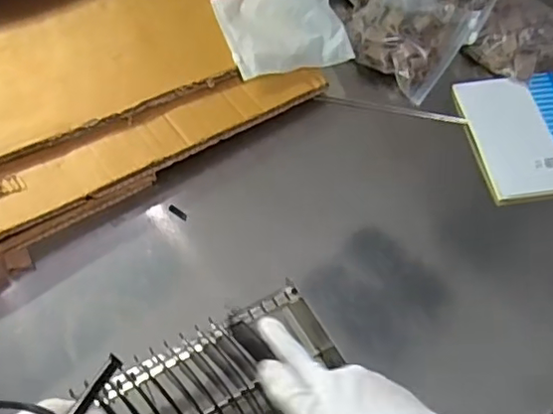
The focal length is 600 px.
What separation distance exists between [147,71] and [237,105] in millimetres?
116

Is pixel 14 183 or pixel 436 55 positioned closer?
pixel 14 183

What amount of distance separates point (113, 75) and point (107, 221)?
180 millimetres

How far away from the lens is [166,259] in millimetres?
610

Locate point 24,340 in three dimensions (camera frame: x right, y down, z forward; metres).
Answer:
(-0.229, 0.121, 0.519)

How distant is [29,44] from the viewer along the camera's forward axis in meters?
0.725

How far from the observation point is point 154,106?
2.249ft

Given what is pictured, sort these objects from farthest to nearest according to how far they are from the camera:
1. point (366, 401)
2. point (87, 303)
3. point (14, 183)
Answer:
1. point (14, 183)
2. point (87, 303)
3. point (366, 401)

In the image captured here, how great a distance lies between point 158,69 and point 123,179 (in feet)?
0.519

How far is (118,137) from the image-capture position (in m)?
0.654

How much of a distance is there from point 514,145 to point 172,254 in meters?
0.407

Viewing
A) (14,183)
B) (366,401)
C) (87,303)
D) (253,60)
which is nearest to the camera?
(366,401)

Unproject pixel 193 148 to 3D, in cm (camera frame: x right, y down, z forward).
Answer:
(-9.3, -6.3, 66.0)

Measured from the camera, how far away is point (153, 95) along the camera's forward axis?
27.27 inches

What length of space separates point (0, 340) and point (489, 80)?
626 mm

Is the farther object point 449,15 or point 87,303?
point 449,15

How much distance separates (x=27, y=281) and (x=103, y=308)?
9.2 centimetres

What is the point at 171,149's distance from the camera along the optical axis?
2.143 ft

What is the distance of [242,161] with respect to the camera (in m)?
0.692

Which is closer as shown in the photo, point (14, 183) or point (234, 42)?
point (14, 183)

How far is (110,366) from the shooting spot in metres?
0.271

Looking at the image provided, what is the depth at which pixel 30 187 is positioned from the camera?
2.006ft

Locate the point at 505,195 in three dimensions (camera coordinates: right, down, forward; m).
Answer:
(0.242, -0.011, 0.652)
